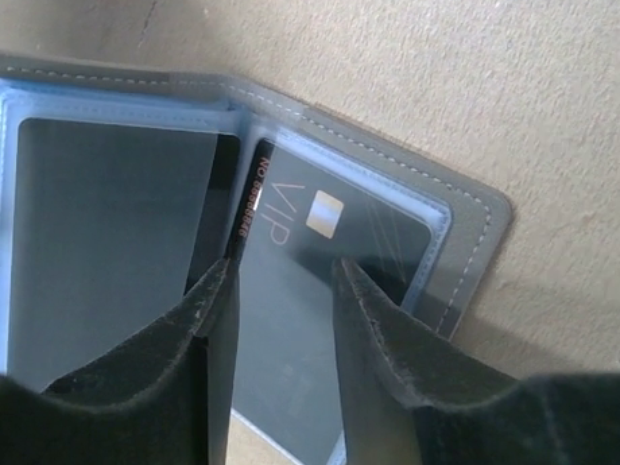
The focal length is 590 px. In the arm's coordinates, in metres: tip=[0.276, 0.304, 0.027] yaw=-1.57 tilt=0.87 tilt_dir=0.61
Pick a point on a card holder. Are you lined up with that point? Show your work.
Card holder: at (369, 201)
Spot straight below the gripper: (314, 257)
Error right in the image ≈ 0.017 m
Error up in the image ≈ 0.017 m
Image right, in the arm's axes = (cos(yaw), sin(yaw)) = (cos(-1.57), sin(-1.57)) = (0.001, -1.000)
Image up, in the arm's axes = (-sin(yaw), cos(yaw)) = (1.000, 0.001)
Move = error right · image right + error up · image up = 0.017 · (0.001, -1.000) + 0.017 · (1.000, 0.001) = (0.017, -0.017) m
Goal = tip + move = (0.276, 0.304) + (0.017, -0.017) = (0.293, 0.287) m
Distance to move = √(0.017² + (-0.017)²) = 0.024 m
Lined up (within 0.02 m)? 0.024 ≥ 0.02, so no
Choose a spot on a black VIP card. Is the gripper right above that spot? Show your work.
Black VIP card: at (314, 221)
Spot straight below the gripper: (314, 257)
Error right in the image ≈ 0.000 m
Error up in the image ≈ 0.010 m
Image right, in the arm's axes = (cos(yaw), sin(yaw)) = (cos(-1.57), sin(-1.57)) = (0.001, -1.000)
Image up, in the arm's axes = (-sin(yaw), cos(yaw)) = (1.000, 0.001)
Move = error right · image right + error up · image up = 0.000 · (0.001, -1.000) + 0.010 · (1.000, 0.001) = (0.010, 0.000) m
Goal = tip + move = (0.276, 0.304) + (0.010, 0.000) = (0.286, 0.304) m
Distance to move = √(0.010² + 0.000²) = 0.010 m
Lined up (within 0.02 m)? 0.010 < 0.02, so yes
